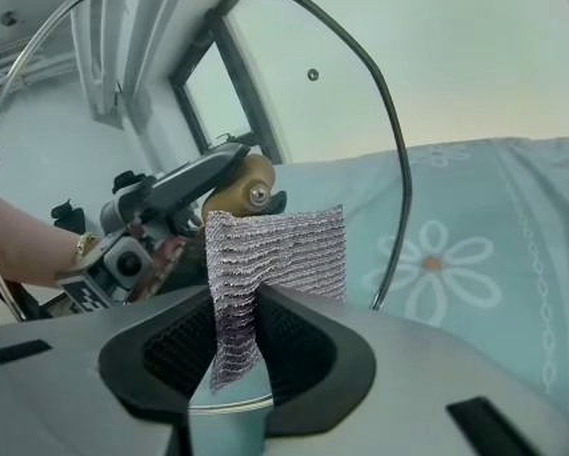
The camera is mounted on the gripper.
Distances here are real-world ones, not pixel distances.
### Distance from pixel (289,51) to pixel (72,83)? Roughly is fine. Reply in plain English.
In the real scene, pixel (72,83) and pixel (289,51) are separated by 282 centimetres, point to point.

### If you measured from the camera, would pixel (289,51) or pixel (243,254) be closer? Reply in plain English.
Of pixel (289,51) and pixel (243,254), the lower depth value goes to pixel (243,254).

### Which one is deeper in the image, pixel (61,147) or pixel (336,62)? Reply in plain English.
Given pixel (336,62) and pixel (61,147), the farther one from the lens is pixel (61,147).

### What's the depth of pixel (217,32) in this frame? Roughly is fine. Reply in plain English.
From where the picture was taken, pixel (217,32) is about 84 centimetres away.

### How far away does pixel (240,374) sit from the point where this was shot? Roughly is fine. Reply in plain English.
The distance between the camera and pixel (240,374) comes out to 11 centimetres.

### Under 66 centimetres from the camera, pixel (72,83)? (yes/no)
No

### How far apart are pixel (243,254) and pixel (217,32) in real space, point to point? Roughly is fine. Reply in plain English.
The straight-line distance between pixel (243,254) and pixel (217,32) is 147 centimetres.

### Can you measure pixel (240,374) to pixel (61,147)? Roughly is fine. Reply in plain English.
Pixel (240,374) and pixel (61,147) are 312 centimetres apart.

